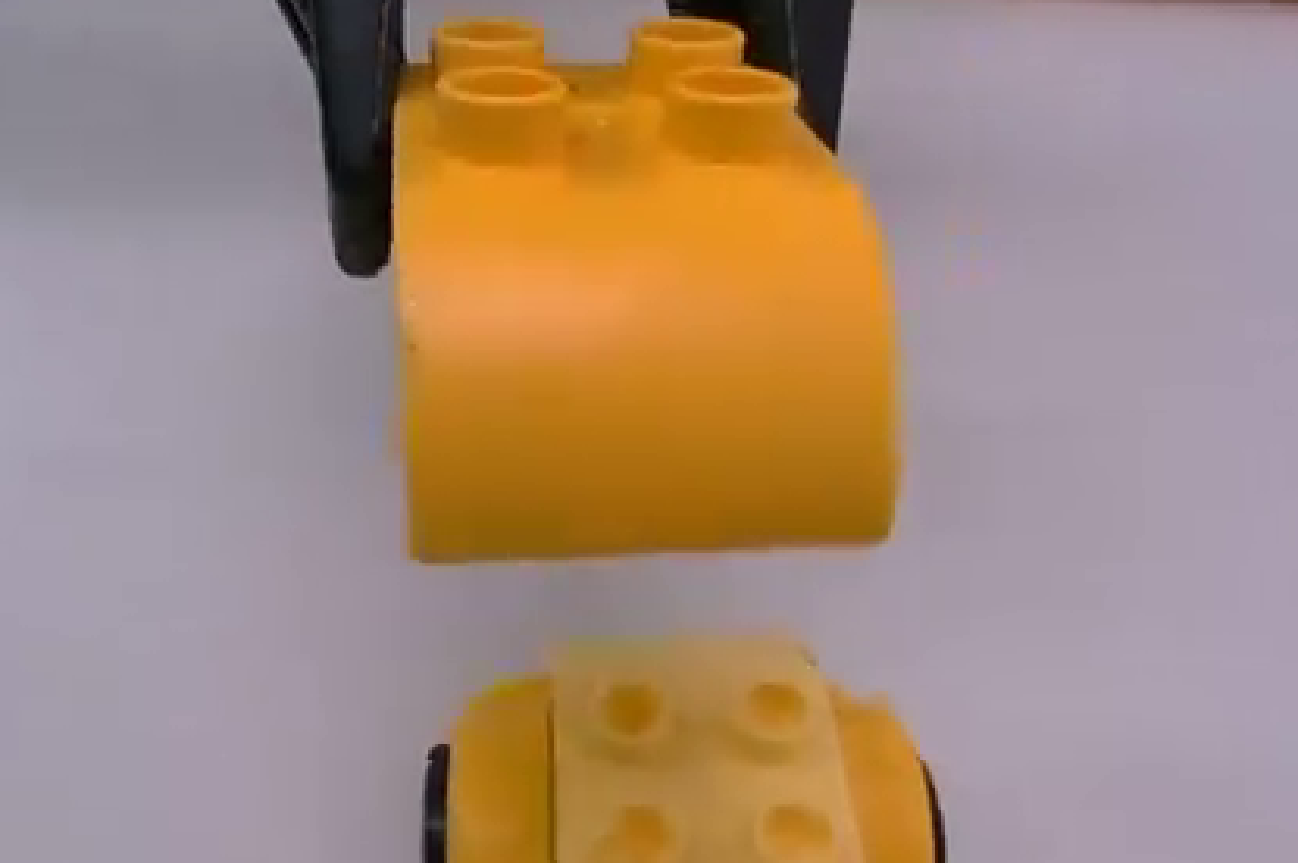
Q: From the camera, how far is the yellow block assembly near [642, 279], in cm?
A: 7.6 centimeters
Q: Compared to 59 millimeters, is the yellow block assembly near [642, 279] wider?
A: no
